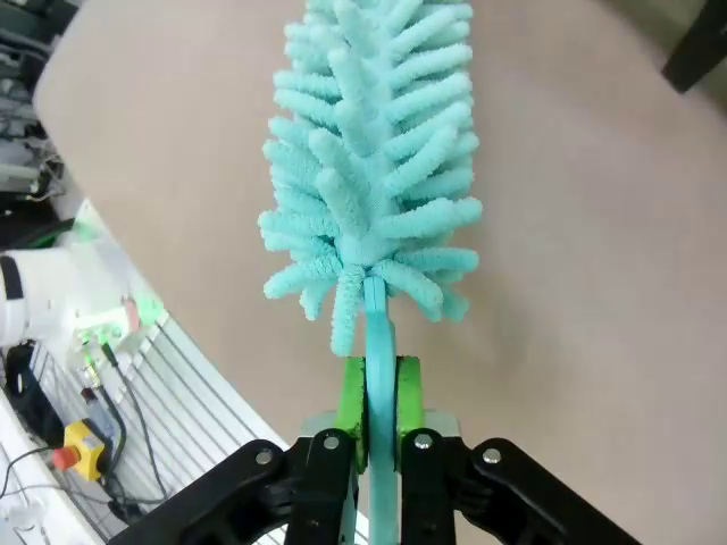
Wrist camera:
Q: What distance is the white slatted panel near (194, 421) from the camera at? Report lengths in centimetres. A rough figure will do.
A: 50 cm.
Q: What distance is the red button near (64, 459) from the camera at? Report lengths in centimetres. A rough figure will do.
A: 49 cm.
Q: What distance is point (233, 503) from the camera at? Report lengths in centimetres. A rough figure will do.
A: 8 cm.
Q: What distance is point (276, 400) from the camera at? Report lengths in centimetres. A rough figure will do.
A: 31 cm.
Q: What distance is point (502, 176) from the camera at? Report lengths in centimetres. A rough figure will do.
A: 25 cm.
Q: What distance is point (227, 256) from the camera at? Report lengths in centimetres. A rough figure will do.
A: 31 cm.
